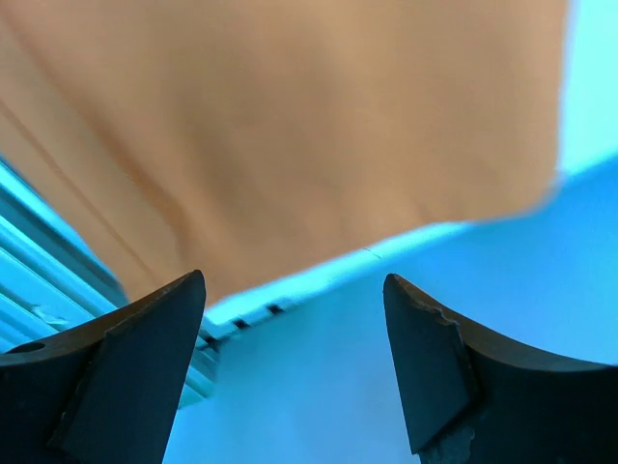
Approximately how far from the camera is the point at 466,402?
0.074 meters

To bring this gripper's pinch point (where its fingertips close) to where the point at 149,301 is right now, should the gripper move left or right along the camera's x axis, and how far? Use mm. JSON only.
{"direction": "left", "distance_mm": 39}

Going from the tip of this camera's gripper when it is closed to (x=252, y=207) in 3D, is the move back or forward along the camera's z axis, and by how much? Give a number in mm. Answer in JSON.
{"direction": "forward", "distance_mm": 50}

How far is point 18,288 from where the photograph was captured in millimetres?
225

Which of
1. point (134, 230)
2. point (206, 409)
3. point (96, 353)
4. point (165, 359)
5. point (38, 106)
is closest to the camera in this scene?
point (96, 353)

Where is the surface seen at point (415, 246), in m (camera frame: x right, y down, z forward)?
(0.070, 0.005, 0.248)

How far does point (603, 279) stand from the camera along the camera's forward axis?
7.91 inches

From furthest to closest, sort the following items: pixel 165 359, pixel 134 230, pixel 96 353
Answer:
pixel 134 230 > pixel 165 359 > pixel 96 353

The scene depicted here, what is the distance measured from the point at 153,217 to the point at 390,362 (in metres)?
0.161

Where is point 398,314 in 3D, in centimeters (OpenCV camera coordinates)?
(3.0, 2.6, 12.6)

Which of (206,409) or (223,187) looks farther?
(206,409)

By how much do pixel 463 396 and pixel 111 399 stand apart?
0.072m

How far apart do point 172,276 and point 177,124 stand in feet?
0.304

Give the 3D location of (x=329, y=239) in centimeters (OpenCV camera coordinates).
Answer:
(1.2, 0.1, 21.6)

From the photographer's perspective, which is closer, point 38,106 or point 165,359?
point 165,359

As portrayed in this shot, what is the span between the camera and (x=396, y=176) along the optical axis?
19.6 cm

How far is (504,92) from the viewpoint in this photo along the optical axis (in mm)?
175

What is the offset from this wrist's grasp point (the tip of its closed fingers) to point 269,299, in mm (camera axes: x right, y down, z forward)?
(-19, 23, 98)

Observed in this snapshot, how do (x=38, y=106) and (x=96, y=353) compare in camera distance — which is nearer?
(x=96, y=353)

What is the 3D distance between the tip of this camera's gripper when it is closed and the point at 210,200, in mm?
74

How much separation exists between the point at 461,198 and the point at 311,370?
14.6cm

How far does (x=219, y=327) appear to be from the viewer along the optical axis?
11.11 inches

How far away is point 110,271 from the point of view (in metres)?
0.218

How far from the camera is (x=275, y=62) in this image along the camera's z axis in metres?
0.158

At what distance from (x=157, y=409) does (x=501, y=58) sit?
0.190m

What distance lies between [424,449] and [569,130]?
0.591ft

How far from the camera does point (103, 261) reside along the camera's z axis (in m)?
0.213
